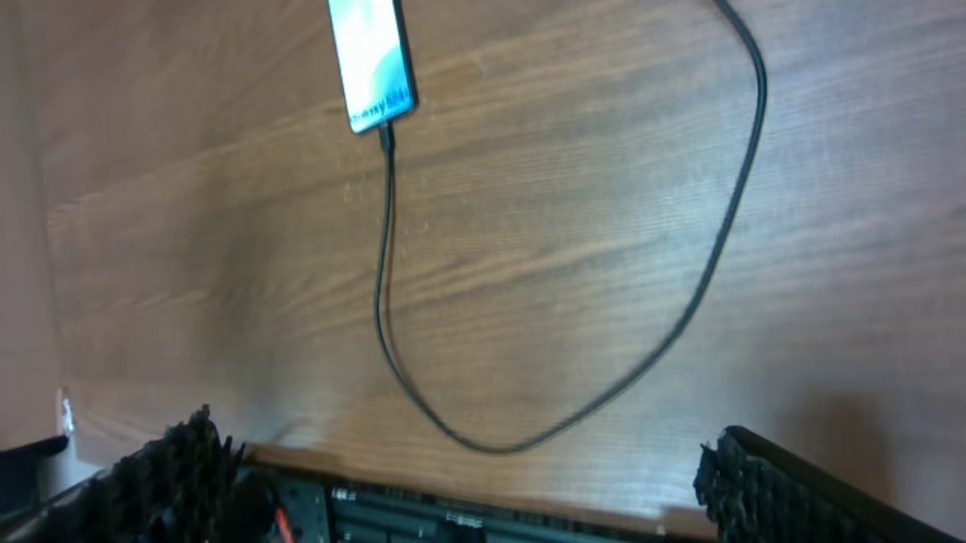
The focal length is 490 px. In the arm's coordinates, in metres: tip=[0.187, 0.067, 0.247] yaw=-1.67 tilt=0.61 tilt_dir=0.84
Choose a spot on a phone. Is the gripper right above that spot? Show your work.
Phone: pixel (370, 55)
Where the gripper would land: (674, 294)
Offset right in the picture ≈ -0.255 m
Offset up in the picture ≈ 0.192 m
Picture right, in the arm's axes = (cos(yaw), sin(yaw)) = (cos(-1.67), sin(-1.67)) = (-0.099, -0.995)
Picture up, in the arm's axes = (-sin(yaw), cos(yaw)) = (0.995, -0.099)
Move = offset right × picture right + offset up × picture up = -0.255 × (-0.099, -0.995) + 0.192 × (0.995, -0.099) = (0.216, 0.235) m
Target = tip + move = (0.187, 0.067) + (0.216, 0.235) = (0.403, 0.302) m
Distance to move = √(0.216² + 0.235²) = 0.319 m
Lined up (within 0.02 m)? 0.319 ≥ 0.02, so no
